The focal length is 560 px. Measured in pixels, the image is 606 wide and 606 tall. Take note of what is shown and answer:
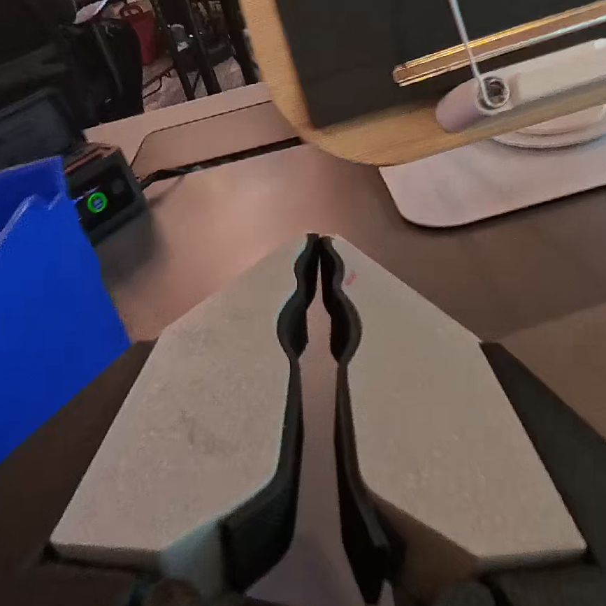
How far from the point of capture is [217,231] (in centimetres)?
36.4

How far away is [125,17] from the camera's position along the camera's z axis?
3078mm

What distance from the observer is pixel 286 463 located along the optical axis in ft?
0.249

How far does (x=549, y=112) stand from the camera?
0.213 m

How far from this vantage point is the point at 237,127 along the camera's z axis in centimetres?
49.8

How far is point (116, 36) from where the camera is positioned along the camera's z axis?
2.064m

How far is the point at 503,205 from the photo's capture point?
296 millimetres

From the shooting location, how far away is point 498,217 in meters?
0.296

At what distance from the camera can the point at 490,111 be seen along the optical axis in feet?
0.650

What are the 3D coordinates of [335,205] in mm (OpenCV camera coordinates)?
(22, -62, 350)
